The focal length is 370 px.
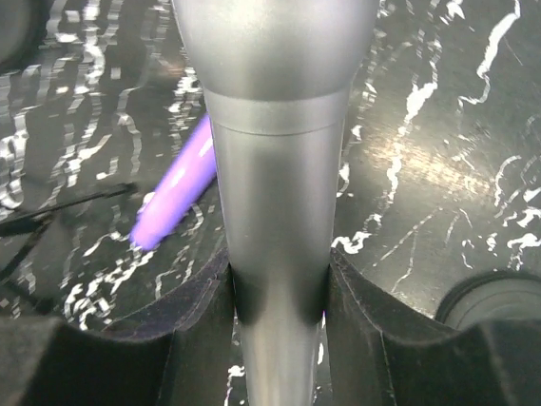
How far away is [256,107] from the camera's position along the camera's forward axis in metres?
0.078

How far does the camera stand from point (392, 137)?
0.293 metres

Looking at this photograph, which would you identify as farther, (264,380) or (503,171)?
(503,171)

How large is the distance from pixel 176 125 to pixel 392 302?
0.288 meters

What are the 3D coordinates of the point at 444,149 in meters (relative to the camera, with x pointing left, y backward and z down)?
(-0.135, -0.284, -0.042)

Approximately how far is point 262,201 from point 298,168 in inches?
0.49

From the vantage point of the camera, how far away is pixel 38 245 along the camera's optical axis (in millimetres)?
381

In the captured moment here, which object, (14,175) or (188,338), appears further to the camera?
(14,175)

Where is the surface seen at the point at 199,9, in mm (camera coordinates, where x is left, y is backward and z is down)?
(13, -68, -35)

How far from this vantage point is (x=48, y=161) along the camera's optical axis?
37.1 cm

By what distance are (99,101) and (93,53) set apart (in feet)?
0.144

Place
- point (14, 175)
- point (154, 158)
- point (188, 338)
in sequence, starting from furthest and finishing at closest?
1. point (14, 175)
2. point (154, 158)
3. point (188, 338)

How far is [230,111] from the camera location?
0.082 m

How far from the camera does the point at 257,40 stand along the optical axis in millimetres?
67

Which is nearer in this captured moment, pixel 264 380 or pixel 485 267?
pixel 264 380

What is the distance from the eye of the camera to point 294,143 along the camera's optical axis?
8.4 centimetres

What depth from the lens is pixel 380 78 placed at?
292mm

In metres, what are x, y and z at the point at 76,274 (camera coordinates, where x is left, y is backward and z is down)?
(0.192, -0.374, 0.071)

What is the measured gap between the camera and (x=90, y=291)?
371mm

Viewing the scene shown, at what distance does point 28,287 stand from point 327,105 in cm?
41.9

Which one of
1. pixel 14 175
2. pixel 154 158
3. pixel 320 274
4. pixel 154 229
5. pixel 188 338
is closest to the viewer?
pixel 188 338

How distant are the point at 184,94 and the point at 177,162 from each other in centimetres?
6.7

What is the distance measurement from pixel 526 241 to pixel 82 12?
0.430m
